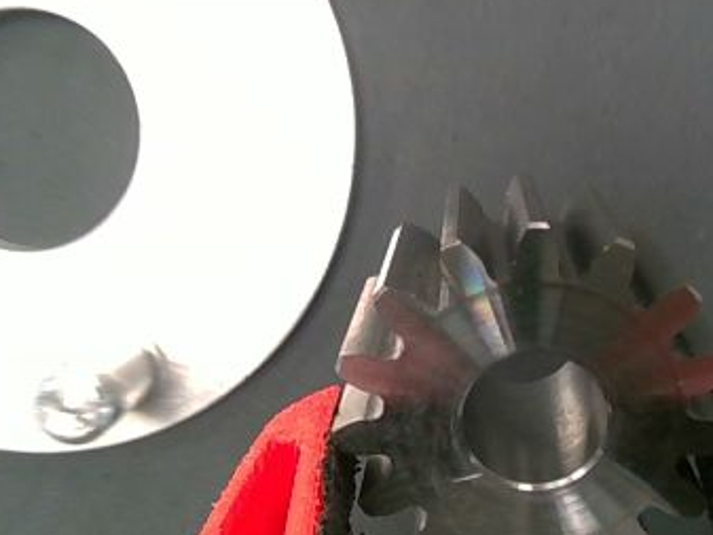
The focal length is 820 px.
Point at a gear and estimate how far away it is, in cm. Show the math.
Position in the image: (525, 409)
Opposite edges: (354, 319), (690, 458)
Apparent span = √((690 − 354)² + (458 − 319)²) = 364 px
Actual span ≈ 3.8 cm
Distance from the camera = focal length × actual span ÷ apparent span = 820 × 3.8 ÷ 364 = 8.6 cm
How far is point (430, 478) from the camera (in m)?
0.085
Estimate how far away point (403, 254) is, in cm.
8.9
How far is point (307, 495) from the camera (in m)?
0.075
